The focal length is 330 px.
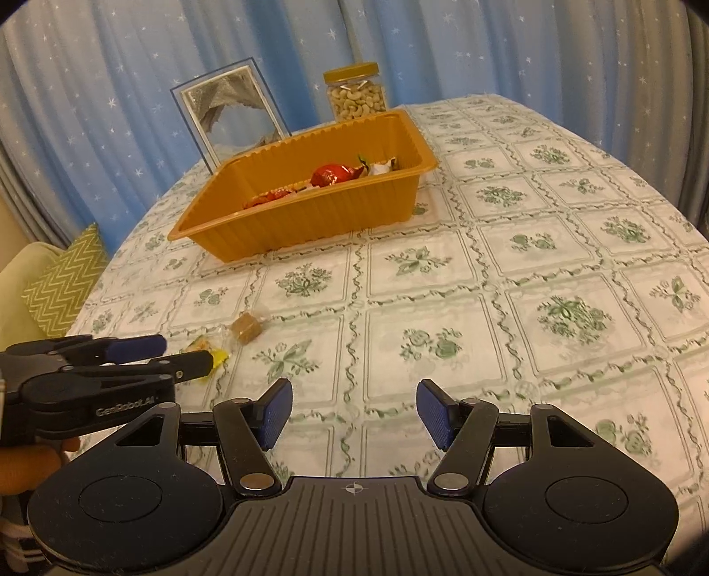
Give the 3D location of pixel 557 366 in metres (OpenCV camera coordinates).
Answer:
(0.120, 0.035, 0.166)

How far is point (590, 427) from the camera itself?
13.4 centimetres

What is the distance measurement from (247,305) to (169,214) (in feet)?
1.33

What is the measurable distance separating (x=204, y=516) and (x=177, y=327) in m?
0.29

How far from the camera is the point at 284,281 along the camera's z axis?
0.29 metres

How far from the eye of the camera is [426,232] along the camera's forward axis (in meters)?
0.29

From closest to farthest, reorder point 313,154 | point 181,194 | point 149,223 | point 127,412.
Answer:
point 127,412 < point 313,154 < point 149,223 < point 181,194

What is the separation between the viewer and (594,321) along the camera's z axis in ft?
0.58

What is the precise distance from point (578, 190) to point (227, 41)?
0.85 meters

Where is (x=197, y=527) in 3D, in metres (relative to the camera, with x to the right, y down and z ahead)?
(-0.026, 0.037, 0.042)

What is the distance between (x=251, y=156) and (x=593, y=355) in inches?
18.37

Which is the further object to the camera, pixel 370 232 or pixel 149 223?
pixel 149 223

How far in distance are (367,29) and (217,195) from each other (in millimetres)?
584

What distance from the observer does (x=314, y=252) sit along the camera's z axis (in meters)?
0.32

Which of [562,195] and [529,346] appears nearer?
[529,346]

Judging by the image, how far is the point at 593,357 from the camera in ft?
0.53

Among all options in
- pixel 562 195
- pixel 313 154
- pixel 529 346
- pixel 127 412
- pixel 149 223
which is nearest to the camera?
pixel 127 412

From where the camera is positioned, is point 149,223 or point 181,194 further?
point 181,194

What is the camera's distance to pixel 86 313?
0.39 meters

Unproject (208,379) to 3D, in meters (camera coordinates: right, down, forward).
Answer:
(-0.113, 0.056, 0.235)

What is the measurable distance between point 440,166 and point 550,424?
37.7 centimetres

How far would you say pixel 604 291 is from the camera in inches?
7.45

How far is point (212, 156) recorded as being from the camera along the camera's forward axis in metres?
0.51
